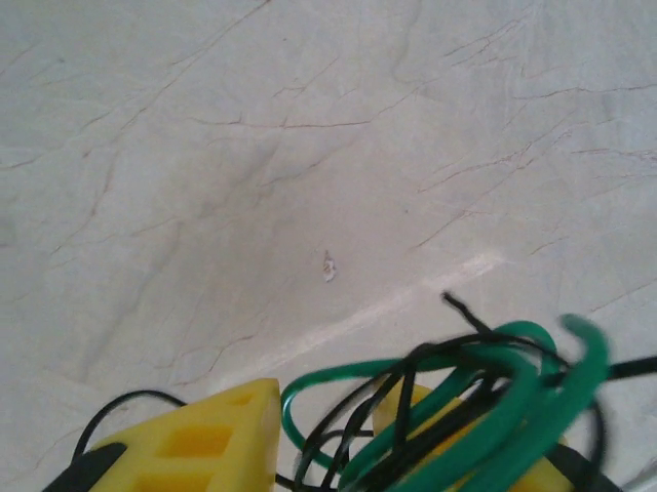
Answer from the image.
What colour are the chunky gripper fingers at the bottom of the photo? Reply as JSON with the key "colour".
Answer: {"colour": "yellow"}
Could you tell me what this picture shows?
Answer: It shows a gripper with a tangle of cord-like strands at one jaw, above a pale, veined, marble-like surface with a tiny scrap on it.
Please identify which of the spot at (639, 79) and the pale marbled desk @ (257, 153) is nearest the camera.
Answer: the pale marbled desk @ (257, 153)
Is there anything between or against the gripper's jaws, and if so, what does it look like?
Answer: A tangled bundle of green and black cords or wire-like strands is at the gripper's right jaw.
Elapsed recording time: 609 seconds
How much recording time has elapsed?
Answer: The elapsed recording time is 609 seconds.
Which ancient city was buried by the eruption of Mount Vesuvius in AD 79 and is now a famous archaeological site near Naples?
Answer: Pompeii was buried by that eruption, as was nearby Herculaneum.
